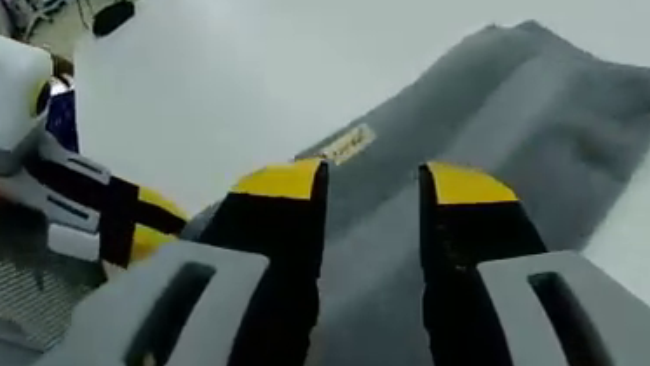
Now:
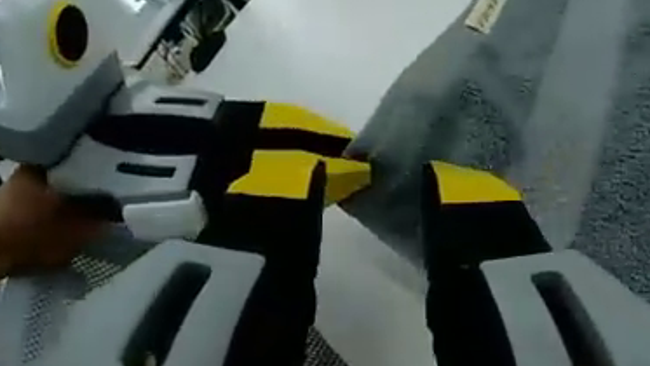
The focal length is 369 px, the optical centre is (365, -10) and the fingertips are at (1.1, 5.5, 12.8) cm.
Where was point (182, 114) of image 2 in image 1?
[85, 174]
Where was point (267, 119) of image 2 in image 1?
[142, 196]
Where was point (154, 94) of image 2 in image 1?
[66, 154]
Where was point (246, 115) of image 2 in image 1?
[128, 189]
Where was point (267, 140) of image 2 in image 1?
[141, 211]
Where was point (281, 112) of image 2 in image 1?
[149, 194]
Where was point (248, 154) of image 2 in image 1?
[131, 223]
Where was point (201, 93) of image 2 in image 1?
[98, 164]
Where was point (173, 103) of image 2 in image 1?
[79, 165]
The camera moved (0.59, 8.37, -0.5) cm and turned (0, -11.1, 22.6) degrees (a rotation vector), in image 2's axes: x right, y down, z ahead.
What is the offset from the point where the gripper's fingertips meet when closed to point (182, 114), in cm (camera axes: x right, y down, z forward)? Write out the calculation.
Match in image 1: (85, 174)
Lens distortion: too large to triangulate
Estimated depth ≈ 14.4 cm
Right of the camera ≈ -8.2 cm
Down from the camera ≈ 5.6 cm
Offset = (right, down, depth) - fingertips = (-8.2, 5.6, 14.4) - (1.1, 5.5, 12.8) = (-9.3, 0.1, 1.6) cm
Between the fingers? no
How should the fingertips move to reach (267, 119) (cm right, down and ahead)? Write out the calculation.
Match in image 1: (142, 196)
Lens distortion: too large to triangulate
Estimated depth ≈ 14.8 cm
Right of the camera ≈ -4.2 cm
Down from the camera ≈ 5.6 cm
Offset = (right, down, depth) - fingertips = (-4.2, 5.6, 14.8) - (1.1, 5.5, 12.8) = (-5.3, 0.1, 2.0) cm
Between the fingers? no
